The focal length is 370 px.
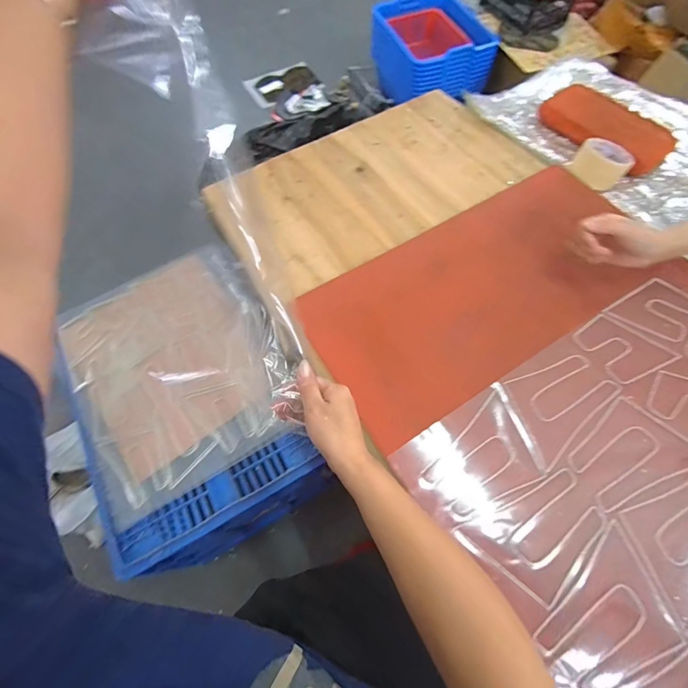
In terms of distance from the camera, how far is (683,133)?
30.88 inches

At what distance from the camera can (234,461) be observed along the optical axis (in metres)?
0.77

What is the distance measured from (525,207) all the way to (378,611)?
666 millimetres

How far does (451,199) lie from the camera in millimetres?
700

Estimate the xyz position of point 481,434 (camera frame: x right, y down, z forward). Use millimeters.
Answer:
(182, 120, 484)

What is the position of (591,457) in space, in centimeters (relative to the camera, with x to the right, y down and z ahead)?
(31.5, 14.5, 46.5)

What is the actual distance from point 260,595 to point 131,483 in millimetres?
395

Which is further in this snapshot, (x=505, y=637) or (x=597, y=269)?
(x=597, y=269)

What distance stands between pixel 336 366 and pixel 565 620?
1.369ft

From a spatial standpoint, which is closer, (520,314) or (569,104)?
(520,314)

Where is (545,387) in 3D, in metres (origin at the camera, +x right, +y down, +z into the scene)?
(0.282, 0.061, 0.510)

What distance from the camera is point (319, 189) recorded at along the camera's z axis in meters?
0.72

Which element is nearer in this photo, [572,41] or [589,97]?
[589,97]

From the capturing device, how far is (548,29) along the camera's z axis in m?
1.59

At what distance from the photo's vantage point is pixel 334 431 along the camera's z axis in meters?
0.35

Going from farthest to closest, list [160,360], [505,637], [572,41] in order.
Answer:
[572,41]
[160,360]
[505,637]

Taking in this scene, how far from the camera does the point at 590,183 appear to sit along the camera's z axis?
702 millimetres

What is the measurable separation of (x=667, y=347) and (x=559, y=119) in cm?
53.4

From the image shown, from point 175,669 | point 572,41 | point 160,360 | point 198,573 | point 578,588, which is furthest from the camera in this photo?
point 572,41

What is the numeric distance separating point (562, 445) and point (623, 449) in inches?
2.91

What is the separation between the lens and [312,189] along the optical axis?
2.359 ft

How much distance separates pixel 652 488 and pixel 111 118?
1.10 m

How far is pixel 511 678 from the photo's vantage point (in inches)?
9.56
